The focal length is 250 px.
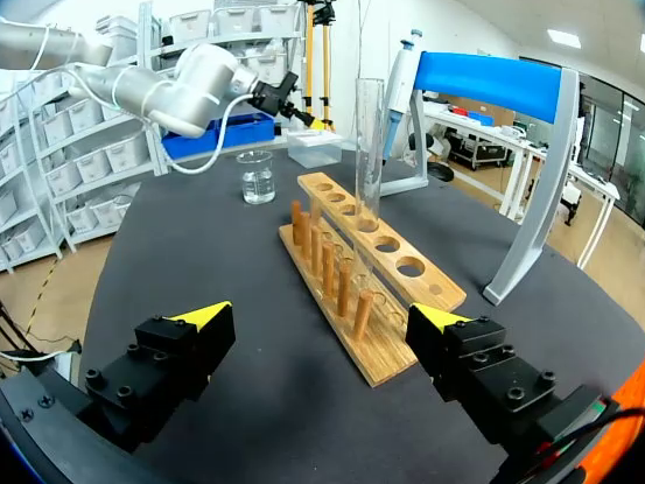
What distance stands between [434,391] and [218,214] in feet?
1.340

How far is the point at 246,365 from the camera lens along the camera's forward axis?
7.65 inches

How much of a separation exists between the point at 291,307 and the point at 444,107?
2280mm

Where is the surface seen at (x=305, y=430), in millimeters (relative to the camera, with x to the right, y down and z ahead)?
(-13, 146, 148)

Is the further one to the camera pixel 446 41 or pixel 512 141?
pixel 446 41

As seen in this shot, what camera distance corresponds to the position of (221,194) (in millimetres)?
471

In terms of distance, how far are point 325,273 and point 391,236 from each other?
70 mm

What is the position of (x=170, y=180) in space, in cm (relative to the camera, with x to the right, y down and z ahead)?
(-40.8, -15.7, 55.5)

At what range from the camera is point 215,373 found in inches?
7.24

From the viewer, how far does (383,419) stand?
0.153 meters

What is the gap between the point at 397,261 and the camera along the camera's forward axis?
0.583 ft

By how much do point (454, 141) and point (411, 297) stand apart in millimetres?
3383

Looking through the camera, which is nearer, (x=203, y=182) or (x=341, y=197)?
(x=341, y=197)

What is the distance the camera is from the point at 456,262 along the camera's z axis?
29.3 centimetres

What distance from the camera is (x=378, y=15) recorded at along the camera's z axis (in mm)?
1801

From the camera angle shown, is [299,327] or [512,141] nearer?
[299,327]

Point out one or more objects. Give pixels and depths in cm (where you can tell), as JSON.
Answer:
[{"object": "test tube", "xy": [370, 140], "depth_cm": 16.0}, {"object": "beaker", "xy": [256, 175]}]

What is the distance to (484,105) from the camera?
7.085ft
